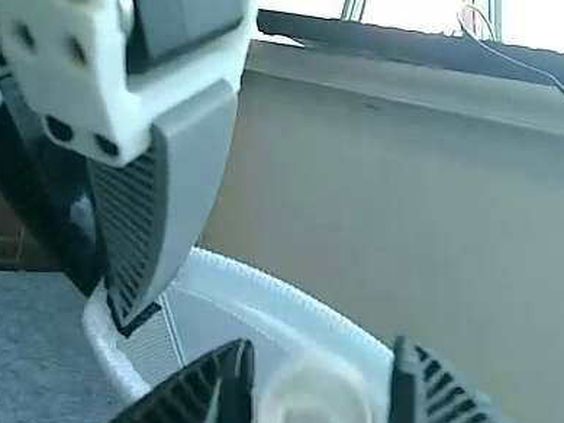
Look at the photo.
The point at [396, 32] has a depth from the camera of 52.2 cm.
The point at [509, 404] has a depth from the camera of 47.1 cm.
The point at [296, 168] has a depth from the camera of 64.7 cm.
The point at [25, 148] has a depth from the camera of 15.0 cm.
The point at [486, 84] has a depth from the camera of 46.8 cm.
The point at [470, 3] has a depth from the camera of 92.5 cm.
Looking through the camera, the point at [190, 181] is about 13.5 cm away.
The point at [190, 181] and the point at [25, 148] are 4.2 cm apart.
